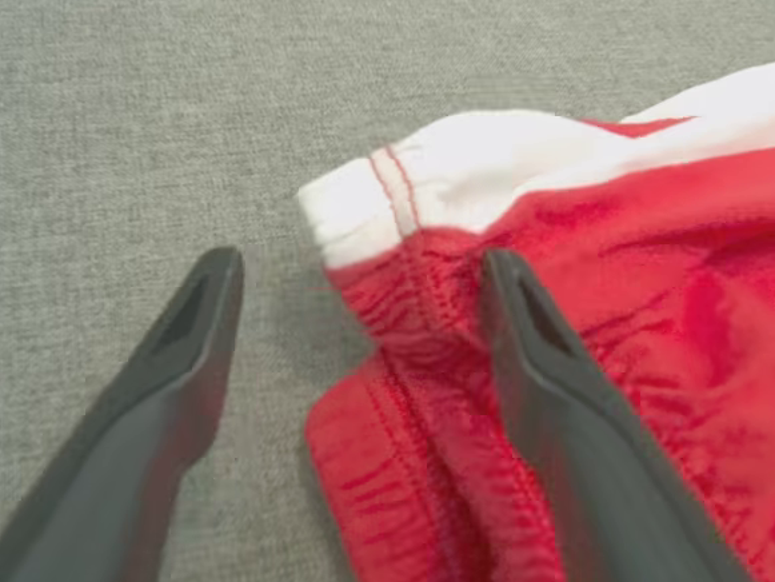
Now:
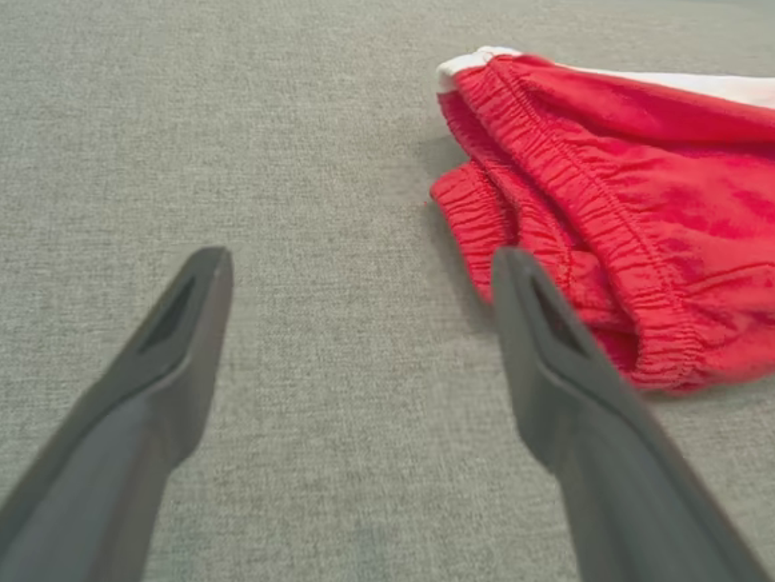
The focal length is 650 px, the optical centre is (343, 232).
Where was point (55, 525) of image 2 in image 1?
on the gripper
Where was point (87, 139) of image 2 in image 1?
out of view
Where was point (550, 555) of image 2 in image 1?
out of view
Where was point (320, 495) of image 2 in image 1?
out of view
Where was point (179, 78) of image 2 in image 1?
out of view
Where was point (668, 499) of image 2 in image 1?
on the gripper
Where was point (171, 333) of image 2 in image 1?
on the gripper
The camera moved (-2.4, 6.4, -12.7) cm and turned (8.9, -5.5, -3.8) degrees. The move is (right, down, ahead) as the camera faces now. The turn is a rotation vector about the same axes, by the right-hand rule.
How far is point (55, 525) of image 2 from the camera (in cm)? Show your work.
Match in image 1: it moves with the camera, so can't triangulate
Depth ~ 6.2 cm
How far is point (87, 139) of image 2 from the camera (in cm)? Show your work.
Match in image 1: out of view, so can't triangulate
Depth ~ 25.3 cm
